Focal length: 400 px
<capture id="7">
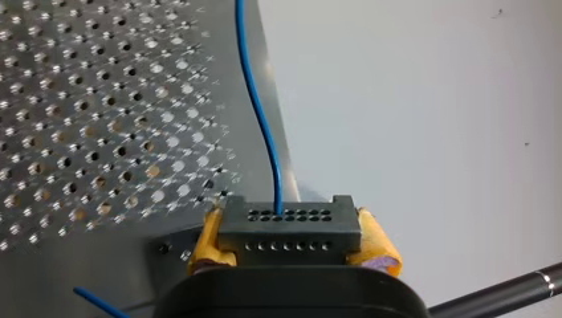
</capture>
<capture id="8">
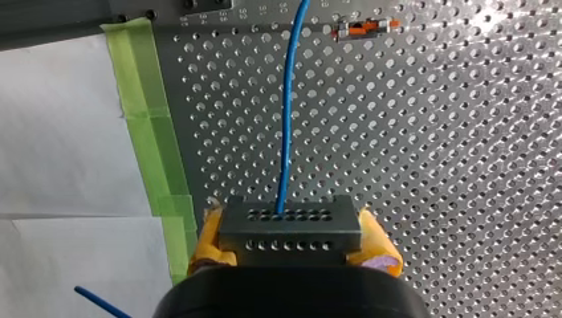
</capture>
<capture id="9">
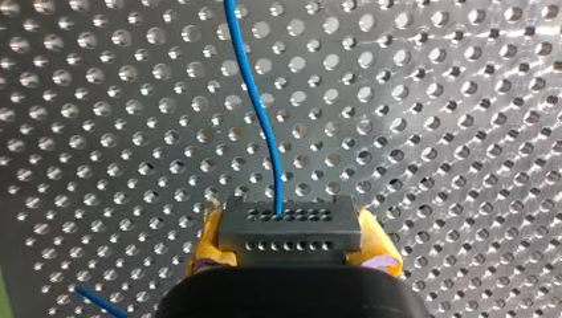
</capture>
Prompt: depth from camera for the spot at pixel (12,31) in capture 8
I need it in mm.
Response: ~422 mm

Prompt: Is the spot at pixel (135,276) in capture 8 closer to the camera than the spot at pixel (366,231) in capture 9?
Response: No

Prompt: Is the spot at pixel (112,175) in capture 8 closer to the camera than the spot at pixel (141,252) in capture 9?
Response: No

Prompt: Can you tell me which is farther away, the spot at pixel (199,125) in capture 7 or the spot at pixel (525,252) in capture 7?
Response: The spot at pixel (525,252) in capture 7

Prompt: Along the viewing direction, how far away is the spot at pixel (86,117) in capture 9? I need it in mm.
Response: ~247 mm

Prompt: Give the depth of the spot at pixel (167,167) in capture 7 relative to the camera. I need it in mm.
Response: ~318 mm

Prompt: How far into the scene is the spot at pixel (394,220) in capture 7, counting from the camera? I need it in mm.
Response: ~403 mm

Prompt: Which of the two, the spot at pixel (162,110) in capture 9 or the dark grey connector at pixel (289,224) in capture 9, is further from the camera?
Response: The spot at pixel (162,110) in capture 9

